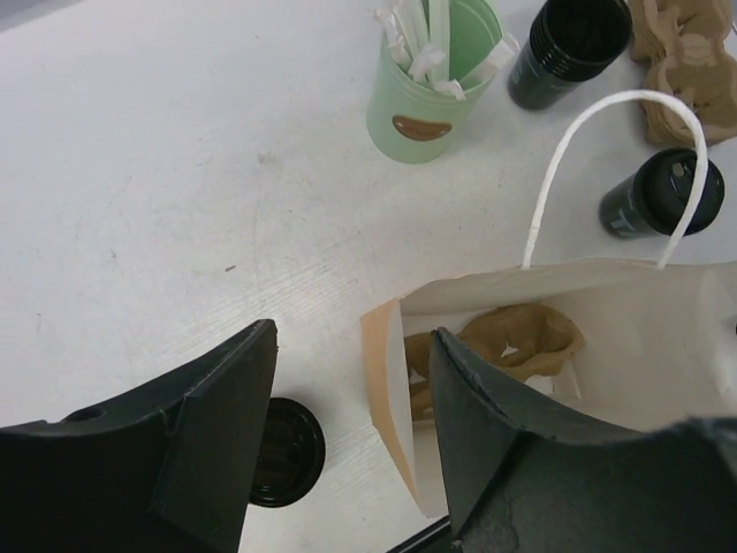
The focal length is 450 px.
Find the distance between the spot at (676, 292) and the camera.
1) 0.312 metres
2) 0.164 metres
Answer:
1) 0.312 metres
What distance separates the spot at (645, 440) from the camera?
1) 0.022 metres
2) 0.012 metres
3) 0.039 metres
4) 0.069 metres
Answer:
3) 0.039 metres
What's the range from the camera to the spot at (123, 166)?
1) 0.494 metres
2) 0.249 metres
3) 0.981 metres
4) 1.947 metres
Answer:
1) 0.494 metres
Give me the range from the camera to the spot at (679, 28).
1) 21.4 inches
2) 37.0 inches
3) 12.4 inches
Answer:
1) 21.4 inches
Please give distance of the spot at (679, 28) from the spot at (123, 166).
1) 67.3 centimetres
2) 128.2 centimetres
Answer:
1) 67.3 centimetres
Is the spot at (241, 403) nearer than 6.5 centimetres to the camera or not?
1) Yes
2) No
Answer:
2) No
